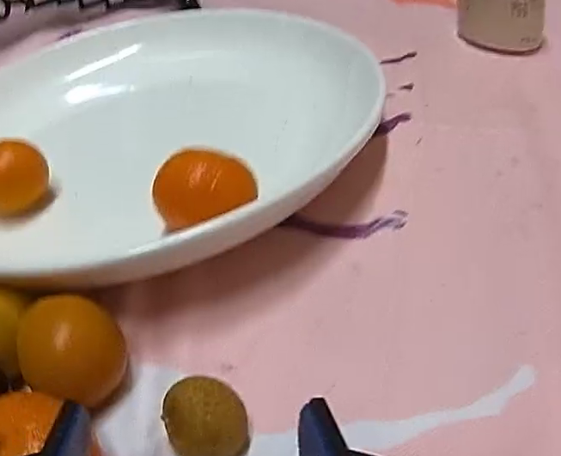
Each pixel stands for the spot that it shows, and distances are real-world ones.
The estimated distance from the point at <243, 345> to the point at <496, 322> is 9cm.
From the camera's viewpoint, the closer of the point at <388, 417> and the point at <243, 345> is the point at <388, 417>.
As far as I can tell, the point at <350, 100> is 25cm from the camera.
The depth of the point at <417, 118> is 27cm.
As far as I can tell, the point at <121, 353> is 16cm from the camera.
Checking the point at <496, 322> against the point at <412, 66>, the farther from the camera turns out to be the point at <412, 66>.
